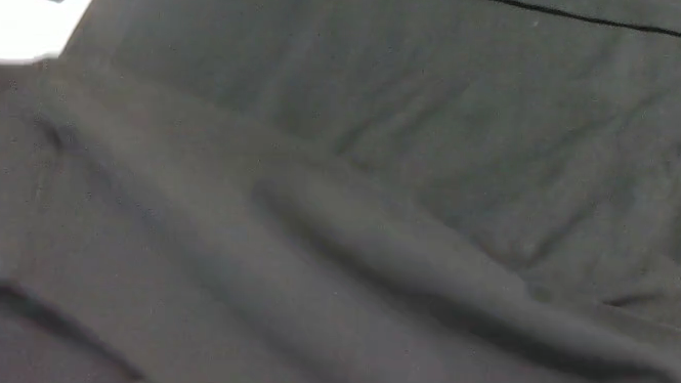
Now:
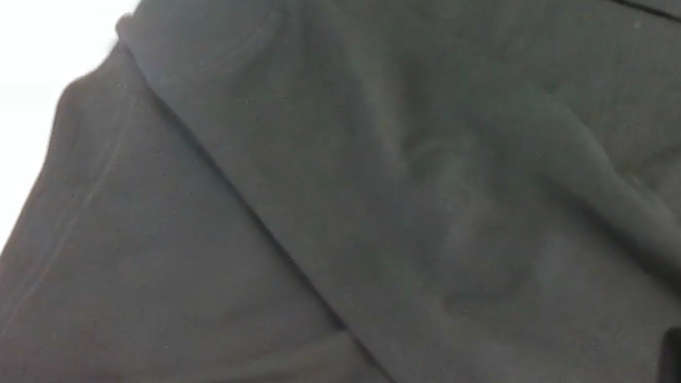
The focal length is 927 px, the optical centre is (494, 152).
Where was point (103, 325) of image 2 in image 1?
[44, 357]
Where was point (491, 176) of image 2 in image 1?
[408, 175]
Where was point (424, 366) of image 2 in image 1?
[357, 356]
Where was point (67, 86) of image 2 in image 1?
out of view
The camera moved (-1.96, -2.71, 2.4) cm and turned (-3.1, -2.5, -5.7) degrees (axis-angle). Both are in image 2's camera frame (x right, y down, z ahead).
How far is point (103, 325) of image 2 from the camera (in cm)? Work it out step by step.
In image 1: (44, 357)
Lens distortion: small
Without the rotation = (44, 357) rotated by (3.1, 2.5, 5.7) degrees = (82, 259)
Disparity in y = 259 − 325 = -66 px
Pixels from centre = 259 − 152 = 107 px
Depth = (focal length × move down − pixels from centre × move ahead) ÷ disparity = (927 × (-2.71) − 107 × 2.4) ÷ (-66) = (-2512.17 − 256.8) ÷ (-66) = -2768.97 ÷ (-66) = 42.0 cm
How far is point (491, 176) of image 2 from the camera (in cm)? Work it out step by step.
In image 1: (408, 175)
Lens distortion: small
Without the rotation = (408, 175) rotated by (3.1, 2.5, 5.7) degrees = (449, 118)
Disparity in y = 118 − 176 = -58 px
Pixels from centre = 118 − 152 = -34 px
Depth = (focal length × move down − pixels from centre × move ahead) ÷ disparity = (927 × (-2.71) − (-34) × 2.4) ÷ (-58) = (-2512.17 − (-81.6)) ÷ (-58) = -2430.57 ÷ (-58) = 41.9 cm
